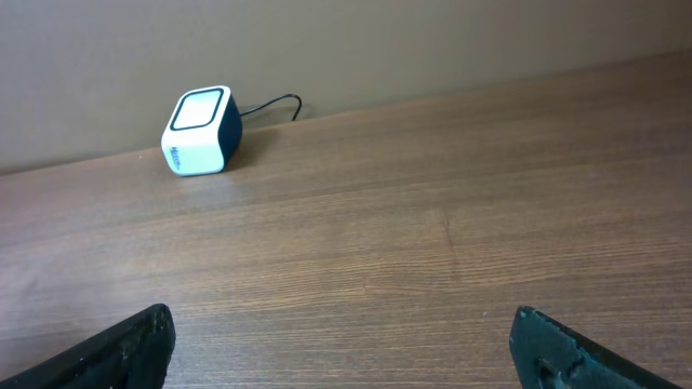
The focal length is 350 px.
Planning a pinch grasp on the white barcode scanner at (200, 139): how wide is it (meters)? 0.113
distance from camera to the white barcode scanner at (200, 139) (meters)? 0.475
